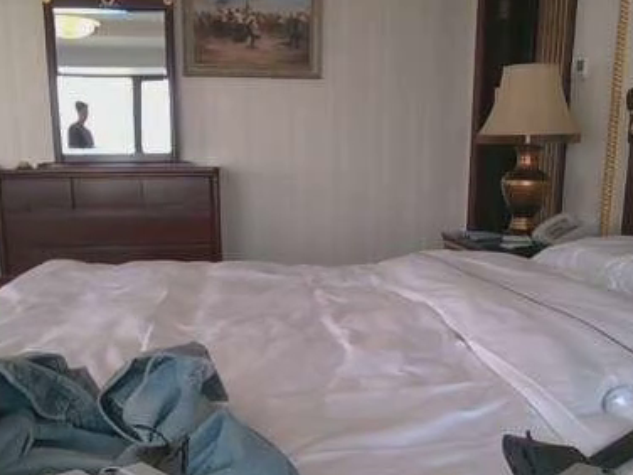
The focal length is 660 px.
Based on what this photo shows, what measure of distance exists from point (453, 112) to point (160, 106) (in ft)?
5.844

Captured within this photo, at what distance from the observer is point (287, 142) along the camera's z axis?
159.51 inches

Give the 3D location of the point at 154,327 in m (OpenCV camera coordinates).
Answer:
(-0.320, 0.178, 1.287)

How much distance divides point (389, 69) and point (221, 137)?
109.9 cm

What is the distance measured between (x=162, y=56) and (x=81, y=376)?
10.957 feet

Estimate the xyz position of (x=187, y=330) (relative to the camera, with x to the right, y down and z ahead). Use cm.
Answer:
(-25.4, 18.5, 128.9)

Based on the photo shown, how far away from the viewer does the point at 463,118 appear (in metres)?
4.193

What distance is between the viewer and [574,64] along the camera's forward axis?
2.979 metres

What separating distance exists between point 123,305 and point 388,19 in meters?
3.094

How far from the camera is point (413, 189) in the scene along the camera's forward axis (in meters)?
4.203

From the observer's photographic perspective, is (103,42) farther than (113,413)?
Yes

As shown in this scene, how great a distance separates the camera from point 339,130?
13.423 ft

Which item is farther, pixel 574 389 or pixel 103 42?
pixel 103 42

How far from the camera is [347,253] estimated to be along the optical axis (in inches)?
164.89

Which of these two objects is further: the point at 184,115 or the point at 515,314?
the point at 184,115

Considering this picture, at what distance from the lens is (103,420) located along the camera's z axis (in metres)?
0.705

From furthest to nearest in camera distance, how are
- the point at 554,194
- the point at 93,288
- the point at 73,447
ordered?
the point at 554,194 → the point at 93,288 → the point at 73,447

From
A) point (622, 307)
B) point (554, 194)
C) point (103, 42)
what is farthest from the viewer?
point (103, 42)

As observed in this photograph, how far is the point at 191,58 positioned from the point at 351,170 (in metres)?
1.150

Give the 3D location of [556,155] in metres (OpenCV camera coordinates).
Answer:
(1.110, -0.374, 3.078)

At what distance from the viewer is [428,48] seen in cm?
410.7

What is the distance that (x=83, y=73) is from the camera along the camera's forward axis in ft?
12.446

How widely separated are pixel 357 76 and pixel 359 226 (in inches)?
35.74
